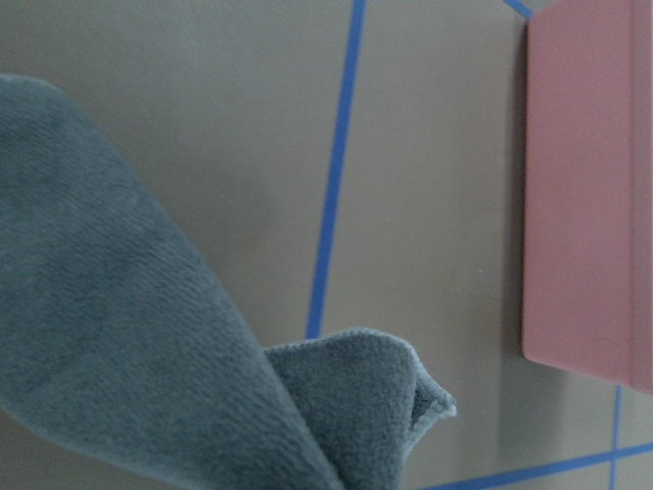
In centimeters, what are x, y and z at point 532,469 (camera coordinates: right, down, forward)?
(16.7, 18.4, 38.4)

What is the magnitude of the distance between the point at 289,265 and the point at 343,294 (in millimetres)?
42

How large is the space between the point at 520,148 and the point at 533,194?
1.60 inches

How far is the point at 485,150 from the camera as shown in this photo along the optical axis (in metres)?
0.367

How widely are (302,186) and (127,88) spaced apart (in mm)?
103

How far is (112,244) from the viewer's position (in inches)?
7.14

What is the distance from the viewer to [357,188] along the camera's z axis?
29.7 cm

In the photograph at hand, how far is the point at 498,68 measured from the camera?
38.0 cm

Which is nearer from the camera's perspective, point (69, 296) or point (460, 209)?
point (69, 296)

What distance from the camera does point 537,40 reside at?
0.395 metres

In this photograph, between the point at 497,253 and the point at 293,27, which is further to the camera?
the point at 497,253

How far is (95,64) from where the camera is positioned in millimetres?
214

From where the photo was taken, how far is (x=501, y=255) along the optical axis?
1.226ft

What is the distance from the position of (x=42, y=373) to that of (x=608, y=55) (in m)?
0.400

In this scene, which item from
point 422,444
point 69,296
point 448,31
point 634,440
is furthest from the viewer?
point 634,440

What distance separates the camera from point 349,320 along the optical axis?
28.9 cm

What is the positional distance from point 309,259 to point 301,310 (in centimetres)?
3.0

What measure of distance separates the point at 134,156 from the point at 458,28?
0.262 meters

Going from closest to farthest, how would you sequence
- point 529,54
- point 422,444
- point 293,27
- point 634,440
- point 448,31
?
point 293,27 → point 422,444 → point 448,31 → point 529,54 → point 634,440

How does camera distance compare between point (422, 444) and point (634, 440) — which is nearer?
point (422, 444)

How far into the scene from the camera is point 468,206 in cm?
35.4

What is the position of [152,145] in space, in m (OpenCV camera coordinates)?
(-0.084, -0.047, 0.227)

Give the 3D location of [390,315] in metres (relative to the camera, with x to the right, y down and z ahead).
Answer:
(0.041, 0.047, 0.308)
